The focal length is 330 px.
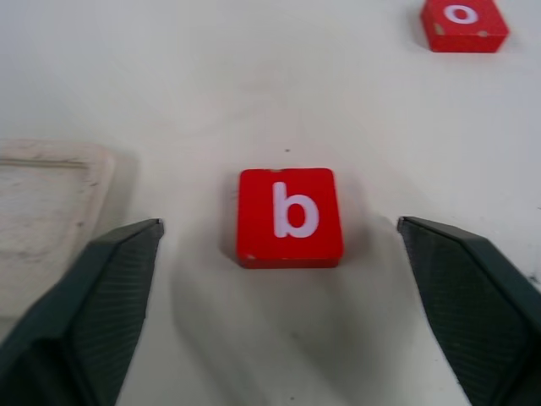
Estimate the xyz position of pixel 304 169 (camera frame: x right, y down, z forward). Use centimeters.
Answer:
(1.2, -1.0, 10.6)

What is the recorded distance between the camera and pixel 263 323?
0.096m

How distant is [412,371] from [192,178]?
8.9cm

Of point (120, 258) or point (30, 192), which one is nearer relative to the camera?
point (120, 258)

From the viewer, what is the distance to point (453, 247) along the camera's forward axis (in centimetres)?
7.5

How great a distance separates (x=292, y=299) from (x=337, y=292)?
0.046ft

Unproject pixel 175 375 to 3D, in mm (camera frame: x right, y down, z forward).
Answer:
(-24, 47, 89)

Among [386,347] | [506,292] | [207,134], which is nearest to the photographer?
[506,292]

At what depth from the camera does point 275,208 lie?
0.100 metres

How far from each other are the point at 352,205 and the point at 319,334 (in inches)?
1.70

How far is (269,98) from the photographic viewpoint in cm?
13.5

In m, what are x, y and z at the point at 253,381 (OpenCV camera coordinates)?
(-0.003, 0.048, 0.089)

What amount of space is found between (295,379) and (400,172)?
0.076m

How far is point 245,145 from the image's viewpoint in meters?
0.125

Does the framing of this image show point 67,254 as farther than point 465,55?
No

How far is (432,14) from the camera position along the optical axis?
0.143m

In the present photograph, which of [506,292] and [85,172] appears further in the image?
[85,172]

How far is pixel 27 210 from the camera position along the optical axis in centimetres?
10.2

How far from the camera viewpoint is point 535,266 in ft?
0.339

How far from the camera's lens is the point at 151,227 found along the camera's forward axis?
92mm

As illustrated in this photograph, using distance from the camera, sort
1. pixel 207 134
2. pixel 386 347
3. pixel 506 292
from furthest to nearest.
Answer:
pixel 207 134 → pixel 386 347 → pixel 506 292

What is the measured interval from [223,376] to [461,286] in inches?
2.51

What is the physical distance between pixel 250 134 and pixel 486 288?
0.296 ft
